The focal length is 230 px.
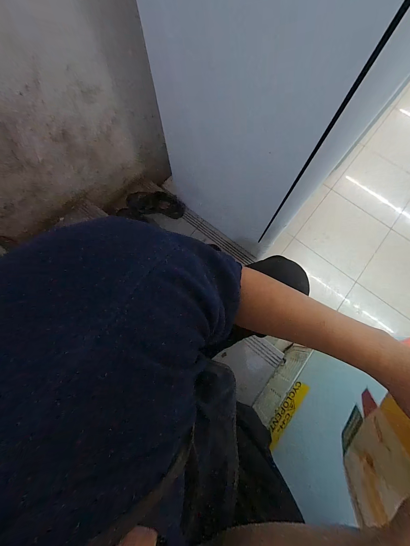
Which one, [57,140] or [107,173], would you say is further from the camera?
[107,173]

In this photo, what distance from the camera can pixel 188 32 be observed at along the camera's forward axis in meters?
0.53

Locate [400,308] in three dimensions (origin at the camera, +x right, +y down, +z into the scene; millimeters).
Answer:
(996, 179, 1166)

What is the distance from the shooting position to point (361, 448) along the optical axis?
0.34m

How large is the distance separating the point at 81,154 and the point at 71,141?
0.06 m

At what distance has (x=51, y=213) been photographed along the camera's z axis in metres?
0.83

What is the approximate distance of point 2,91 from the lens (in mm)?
555

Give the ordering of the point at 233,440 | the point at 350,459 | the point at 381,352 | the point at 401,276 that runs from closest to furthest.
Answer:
the point at 381,352 < the point at 350,459 < the point at 233,440 < the point at 401,276

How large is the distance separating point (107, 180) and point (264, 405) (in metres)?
1.13

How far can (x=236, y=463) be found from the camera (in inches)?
15.26

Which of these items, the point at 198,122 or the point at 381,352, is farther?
the point at 198,122

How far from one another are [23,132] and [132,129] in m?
0.40

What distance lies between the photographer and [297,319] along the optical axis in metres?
0.28

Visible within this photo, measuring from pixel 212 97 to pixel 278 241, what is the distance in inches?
29.43

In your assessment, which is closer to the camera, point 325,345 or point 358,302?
point 325,345

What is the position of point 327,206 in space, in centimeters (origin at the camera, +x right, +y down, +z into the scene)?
(67.5, -36.6, 125.9)

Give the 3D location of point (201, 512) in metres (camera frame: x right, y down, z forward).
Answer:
(-0.005, 0.320, 0.306)

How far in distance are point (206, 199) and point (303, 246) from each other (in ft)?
1.93

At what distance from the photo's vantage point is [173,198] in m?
1.08

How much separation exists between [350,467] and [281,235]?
103.2 centimetres

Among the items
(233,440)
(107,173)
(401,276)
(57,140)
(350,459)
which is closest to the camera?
(350,459)

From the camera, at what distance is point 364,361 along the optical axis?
0.781 feet

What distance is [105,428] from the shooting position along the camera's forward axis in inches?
10.69
